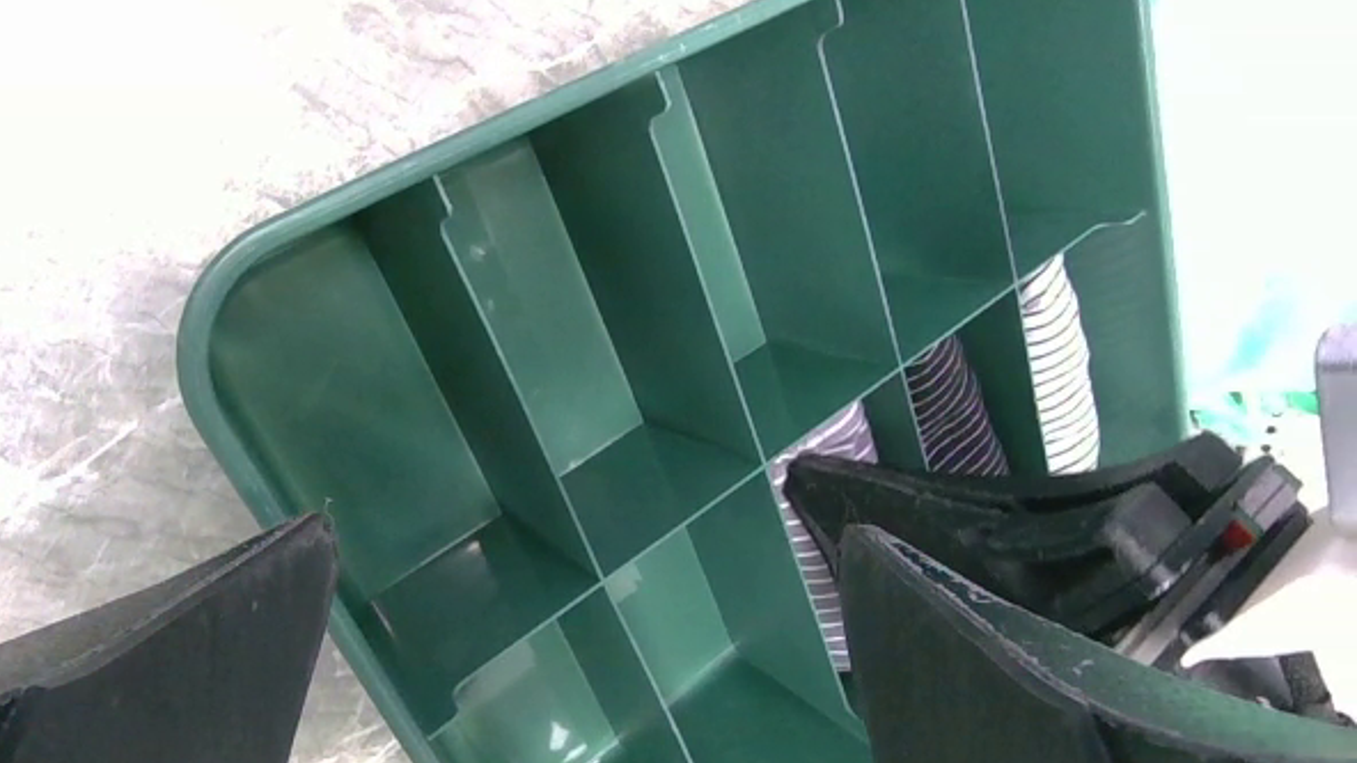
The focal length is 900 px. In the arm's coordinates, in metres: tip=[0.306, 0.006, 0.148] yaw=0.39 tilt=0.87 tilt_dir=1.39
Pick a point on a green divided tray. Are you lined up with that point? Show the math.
Green divided tray: at (535, 349)
Going straight down, the gripper lands at: (349, 420)
Offset right in the picture ≈ 0.061 m
Offset up in the picture ≈ 0.019 m
Picture right, in the arm's axes = (cos(yaw), sin(yaw)) = (cos(0.39), sin(0.39)) = (0.925, 0.380)
Picture up, in the arm's axes = (-sin(yaw), cos(yaw)) = (-0.380, 0.925)
Move = offset right · picture right + offset up · picture up = 0.061 · (0.925, 0.380) + 0.019 · (-0.380, 0.925) = (0.049, 0.041) m
Target = tip + move = (0.306, 0.006) + (0.049, 0.041) = (0.355, 0.047) m
Length of the move = √(0.049² + 0.041²) = 0.064 m
Lined up (within 0.02 m)? 0.064 ≥ 0.02, so no
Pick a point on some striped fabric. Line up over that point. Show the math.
Striped fabric: at (844, 438)
Going straight down, the gripper lands at: (349, 420)
Offset right in the picture ≈ 0.141 m
Offset up in the picture ≈ -0.008 m
Picture right, in the arm's axes = (cos(yaw), sin(yaw)) = (cos(0.39), sin(0.39)) = (0.925, 0.380)
Picture up, in the arm's axes = (-sin(yaw), cos(yaw)) = (-0.380, 0.925)
Move = offset right · picture right + offset up · picture up = 0.141 · (0.925, 0.380) + (-0.008) · (-0.380, 0.925) = (0.133, 0.046) m
Target = tip + move = (0.306, 0.006) + (0.133, 0.046) = (0.439, 0.052) m
Length of the move = √(0.133² + 0.046²) = 0.141 m
Lined up before moving (within 0.02 m)? 0.141 ≥ 0.02, so no
